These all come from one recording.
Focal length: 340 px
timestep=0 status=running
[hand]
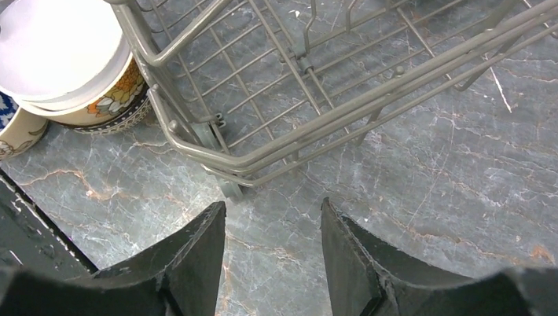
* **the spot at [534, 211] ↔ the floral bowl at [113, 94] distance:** 37.3 centimetres
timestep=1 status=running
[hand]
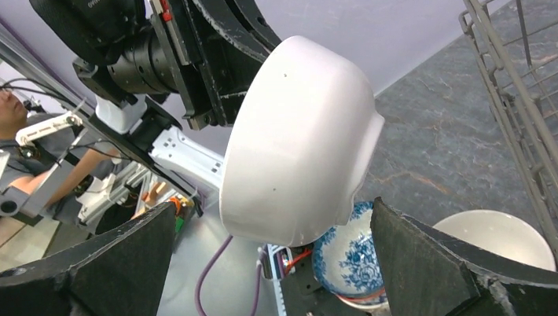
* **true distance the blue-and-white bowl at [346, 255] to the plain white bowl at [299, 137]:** 33.3 centimetres
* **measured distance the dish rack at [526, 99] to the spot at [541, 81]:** 37.3 centimetres
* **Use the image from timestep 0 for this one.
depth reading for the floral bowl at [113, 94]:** 26.2 centimetres
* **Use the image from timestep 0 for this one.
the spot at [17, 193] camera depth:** 33.4 centimetres
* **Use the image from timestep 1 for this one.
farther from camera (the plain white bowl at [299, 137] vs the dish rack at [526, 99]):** the dish rack
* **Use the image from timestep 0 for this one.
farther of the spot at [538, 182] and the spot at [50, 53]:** the spot at [538, 182]
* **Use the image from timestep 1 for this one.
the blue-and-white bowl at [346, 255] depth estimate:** 42.6 centimetres
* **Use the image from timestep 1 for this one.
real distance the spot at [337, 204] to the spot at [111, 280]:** 9.2 centimetres
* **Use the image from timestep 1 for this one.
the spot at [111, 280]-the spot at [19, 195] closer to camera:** the spot at [111, 280]
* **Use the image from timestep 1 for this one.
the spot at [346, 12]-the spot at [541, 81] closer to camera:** the spot at [541, 81]
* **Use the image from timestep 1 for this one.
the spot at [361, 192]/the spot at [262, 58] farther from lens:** the spot at [361, 192]
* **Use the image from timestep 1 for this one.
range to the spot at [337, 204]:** 14.7 centimetres
